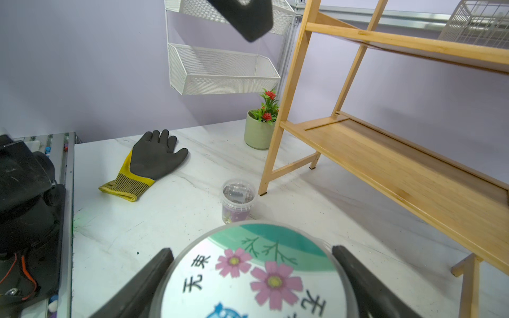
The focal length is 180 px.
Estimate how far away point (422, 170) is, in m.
0.283
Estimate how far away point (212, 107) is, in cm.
68.0
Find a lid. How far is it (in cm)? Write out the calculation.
Position in the image: (253, 269)
Endpoints: (169, 269), (342, 269)
Size in the image = 342 − 169 = 173 px
True size ≈ 8.0 cm
Depth = focal length × true size / size in the image = 180 × 8.0 / 173 = 8.3 cm
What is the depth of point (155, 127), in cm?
59.2
